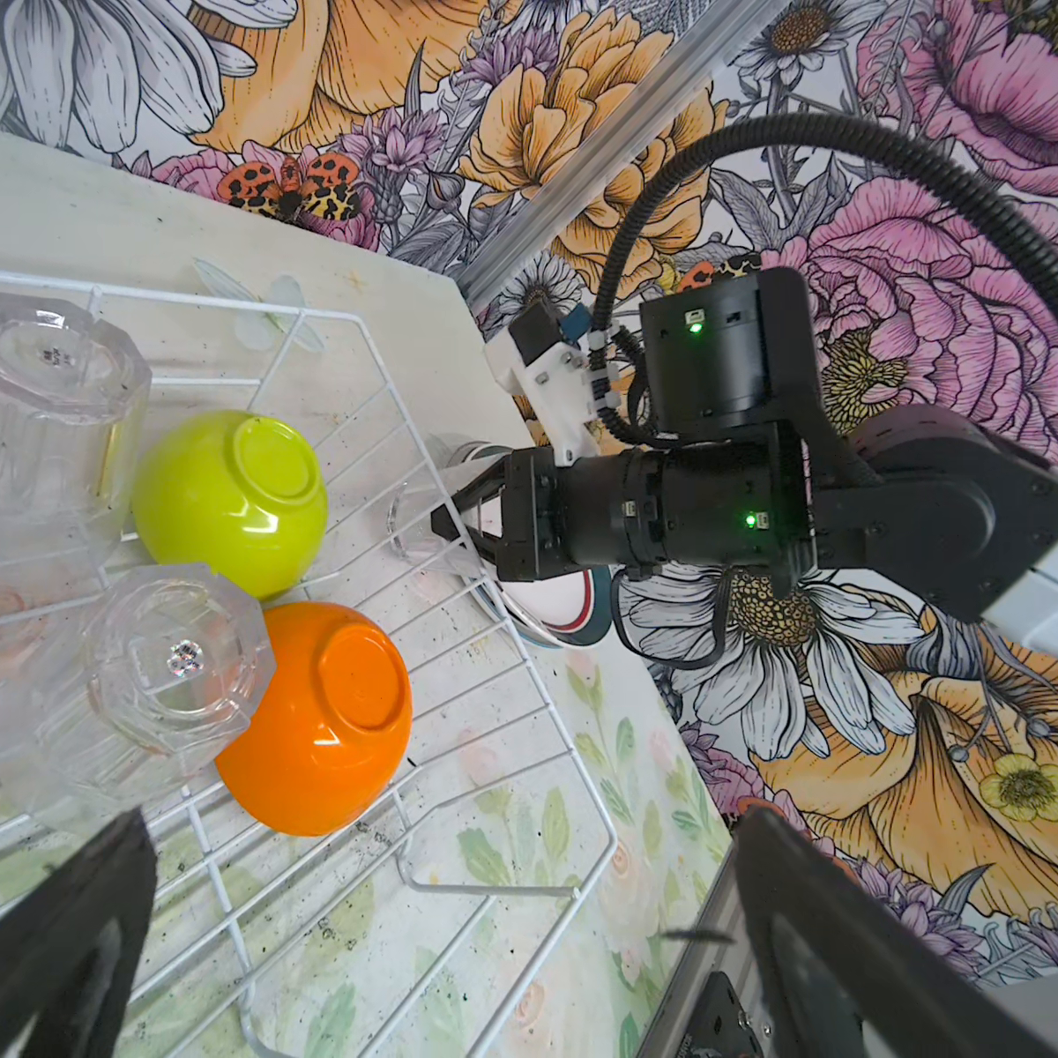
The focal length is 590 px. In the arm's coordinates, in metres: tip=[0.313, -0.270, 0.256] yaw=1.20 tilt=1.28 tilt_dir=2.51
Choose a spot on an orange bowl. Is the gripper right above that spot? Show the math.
Orange bowl: at (308, 769)
Going straight down, the gripper lands at: (36, 982)
Offset right in the picture ≈ 0.068 m
Offset up in the picture ≈ 0.074 m
Picture right, in the arm's axes = (cos(yaw), sin(yaw)) = (cos(1.20), sin(1.20)) = (0.362, 0.932)
Picture up, in the arm's axes = (-sin(yaw), cos(yaw)) = (-0.932, 0.362)
Move = offset right × picture right + offset up × picture up = 0.068 × (0.362, 0.932) + 0.074 × (-0.932, 0.362) = (-0.044, 0.090) m
Goal = tip + move = (0.313, -0.270) + (-0.044, 0.090) = (0.269, -0.180) m
Distance to move = √((-0.044)² + 0.090²) = 0.100 m
Lined up (within 0.02 m)? 0.100 ≥ 0.02, so no
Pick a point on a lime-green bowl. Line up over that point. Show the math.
Lime-green bowl: at (232, 497)
Going straight down, the gripper lands at: (36, 982)
Offset right in the picture ≈ -0.003 m
Offset up in the picture ≈ 0.180 m
Picture right, in the arm's axes = (cos(yaw), sin(yaw)) = (cos(1.20), sin(1.20)) = (0.362, 0.932)
Picture up, in the arm's axes = (-sin(yaw), cos(yaw)) = (-0.932, 0.362)
Move = offset right × picture right + offset up × picture up = -0.003 × (0.362, 0.932) + 0.180 × (-0.932, 0.362) = (-0.169, 0.062) m
Goal = tip + move = (0.313, -0.270) + (-0.169, 0.062) = (0.144, -0.208) m
Distance to move = √((-0.169)² + 0.062²) = 0.180 m
Lined up already (within 0.02 m)? 0.180 ≥ 0.02, so no
